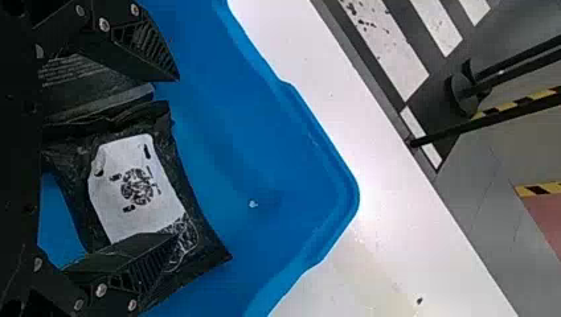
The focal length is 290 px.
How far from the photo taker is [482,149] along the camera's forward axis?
2046 millimetres

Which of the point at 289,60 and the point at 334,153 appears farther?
the point at 289,60

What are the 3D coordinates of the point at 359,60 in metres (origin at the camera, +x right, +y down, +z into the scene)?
(0.439, -0.548, 1.600)

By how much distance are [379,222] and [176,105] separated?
262mm

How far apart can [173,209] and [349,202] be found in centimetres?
13.8

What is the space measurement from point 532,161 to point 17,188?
258.9 cm

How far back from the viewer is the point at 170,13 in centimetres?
24.3

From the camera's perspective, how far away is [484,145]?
208.0cm

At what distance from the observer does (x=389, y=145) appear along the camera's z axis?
387mm

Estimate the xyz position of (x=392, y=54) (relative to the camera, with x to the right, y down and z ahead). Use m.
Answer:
(0.693, -0.641, 1.772)

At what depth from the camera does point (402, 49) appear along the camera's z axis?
6.045ft

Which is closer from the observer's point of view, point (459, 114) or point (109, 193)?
point (109, 193)

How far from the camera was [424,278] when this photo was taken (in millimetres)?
361

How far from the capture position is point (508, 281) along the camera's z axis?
1839 millimetres

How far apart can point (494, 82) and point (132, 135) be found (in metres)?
2.32

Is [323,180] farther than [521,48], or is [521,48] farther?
[521,48]

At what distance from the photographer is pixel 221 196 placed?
0.26 meters

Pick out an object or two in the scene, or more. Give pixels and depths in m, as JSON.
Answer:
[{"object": "labelled packet", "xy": [135, 189], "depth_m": 0.201}]
